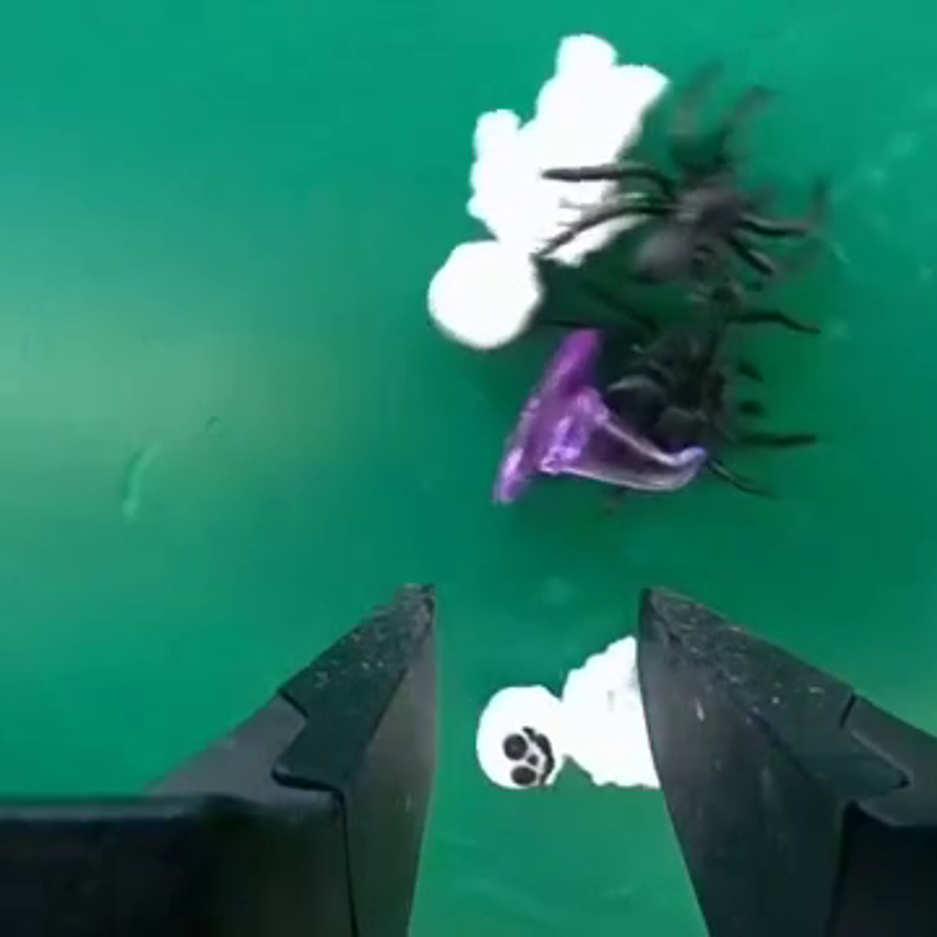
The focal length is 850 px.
State the up/down offset of the white ghost from the gripper's pointing line in the tool frame. [meters]
Answer: Offset is 0.053 m up.
What's the z-distance of the purple hat from the camera in meters?
Answer: I'd estimate 0.106 m.
how far to the small white skull-faced trinket from gripper tips in each direction
[meters]
Answer: Head 0.003 m right, 0.025 m down and 0.008 m forward.
In image space from the wrist cam, does the gripper go up or down toward the purple hat?
Answer: It's up.
